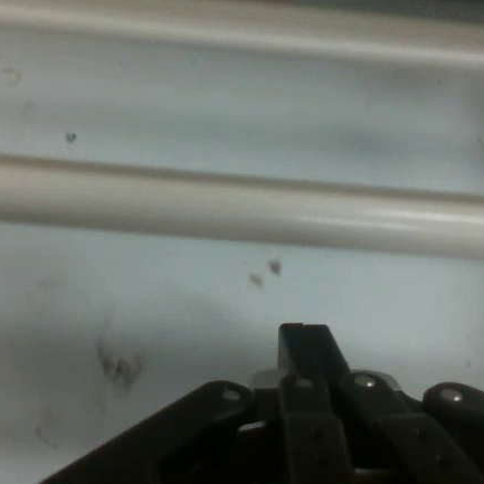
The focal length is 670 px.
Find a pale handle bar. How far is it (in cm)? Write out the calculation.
Position in the image: (193, 202)
Edges: (190, 235), (195, 176)
Size in the image = √((195 - 190)² + (235 - 176)²) = 59 px
Physical size ≈ 1.5 cm
Distance from the camera = focal length · physical size / size in the image = 670 · 1.5 / 59 = 17.0 cm
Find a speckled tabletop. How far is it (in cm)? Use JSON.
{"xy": [5, 341], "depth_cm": 26.7}
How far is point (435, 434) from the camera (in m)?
0.11
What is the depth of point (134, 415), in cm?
25.8
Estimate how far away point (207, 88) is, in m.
0.35
